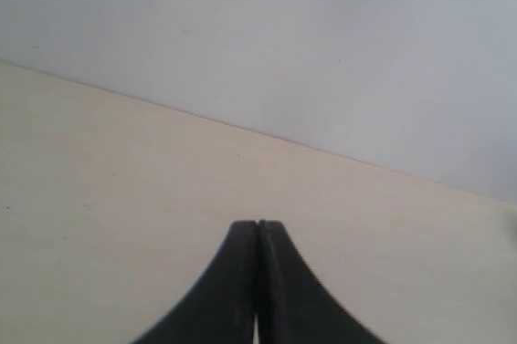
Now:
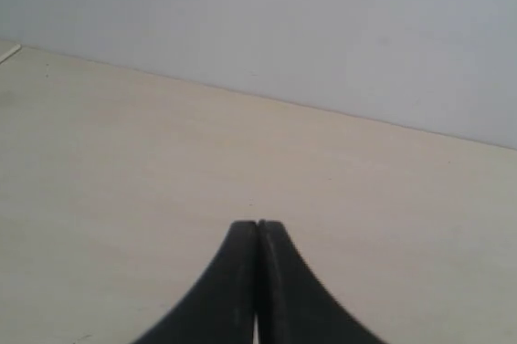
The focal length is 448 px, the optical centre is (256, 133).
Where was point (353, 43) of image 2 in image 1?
[149, 30]
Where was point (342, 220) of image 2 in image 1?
[115, 223]
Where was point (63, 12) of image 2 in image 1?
out of view
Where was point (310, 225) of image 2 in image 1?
[76, 232]
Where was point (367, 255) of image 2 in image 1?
[136, 262]
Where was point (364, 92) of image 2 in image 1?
[160, 81]
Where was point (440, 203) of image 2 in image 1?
[219, 199]
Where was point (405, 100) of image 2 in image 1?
[199, 93]
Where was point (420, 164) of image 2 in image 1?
[206, 160]
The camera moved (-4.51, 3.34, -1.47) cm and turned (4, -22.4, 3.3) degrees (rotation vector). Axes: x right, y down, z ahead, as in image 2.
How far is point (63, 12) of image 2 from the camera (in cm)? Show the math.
In image 1: out of view, so can't triangulate
Depth: about 64.7 cm
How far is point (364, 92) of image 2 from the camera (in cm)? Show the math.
In image 1: (160, 81)
Lens distortion: small
With the camera's turn undone = (160, 81) rotated by (-4, 22.4, -3.3) degrees = (336, 114)
Disparity in x = 336 - 364 = -28 px
Pixels from centre = 336 - 256 = 80 px
Depth = (focal length * move right - pixels from centre * move ahead) / disparity = (448 * (-4.51) - 80 * (-1.47)) / (-28) = (-2020.48 - (-117.6)) / (-28) = -1902.88 / (-28) = 68.0 cm
